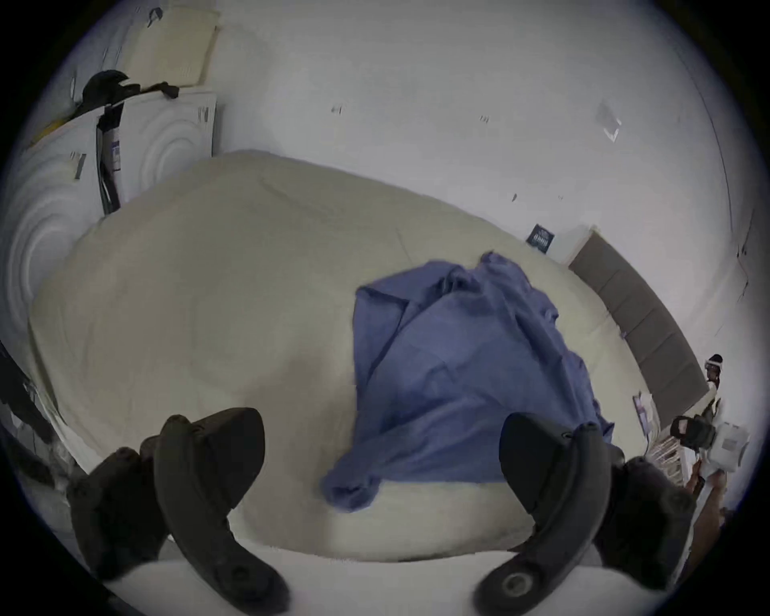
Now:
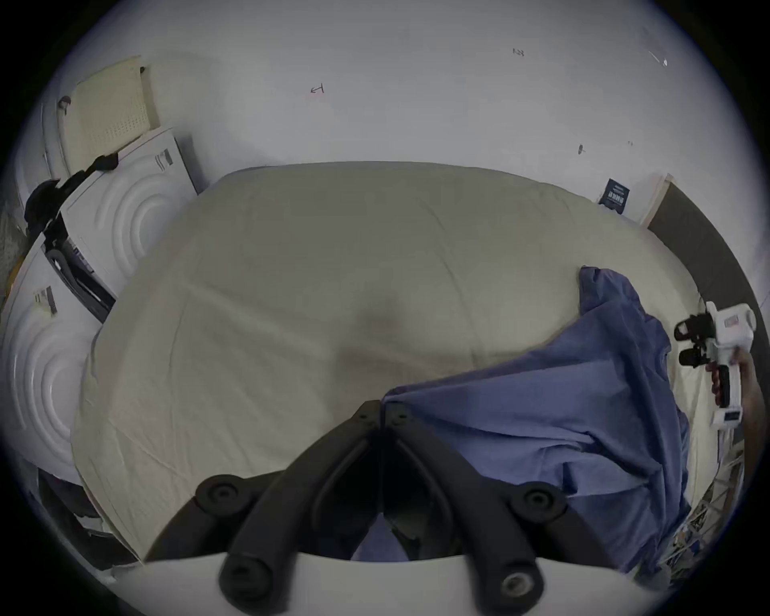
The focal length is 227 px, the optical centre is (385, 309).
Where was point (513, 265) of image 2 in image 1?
[437, 238]
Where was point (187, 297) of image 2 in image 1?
[223, 201]
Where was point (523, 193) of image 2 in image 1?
[459, 216]
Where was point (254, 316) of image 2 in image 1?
[281, 217]
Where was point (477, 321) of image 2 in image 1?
[409, 248]
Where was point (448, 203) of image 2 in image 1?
[404, 205]
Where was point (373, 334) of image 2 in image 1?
[352, 237]
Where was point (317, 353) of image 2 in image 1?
[321, 236]
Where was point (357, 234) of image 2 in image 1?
[346, 202]
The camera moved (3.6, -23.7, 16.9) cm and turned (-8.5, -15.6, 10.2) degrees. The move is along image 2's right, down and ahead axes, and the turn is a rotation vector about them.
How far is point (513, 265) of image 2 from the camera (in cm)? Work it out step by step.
Same point in image 1: (437, 238)
Lens distortion: too large to triangulate
Estimated depth ≈ 32.9 cm
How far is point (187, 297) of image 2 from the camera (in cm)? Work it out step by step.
Same point in image 1: (223, 201)
Lens distortion: too large to triangulate
Estimated depth ≈ 29.7 cm
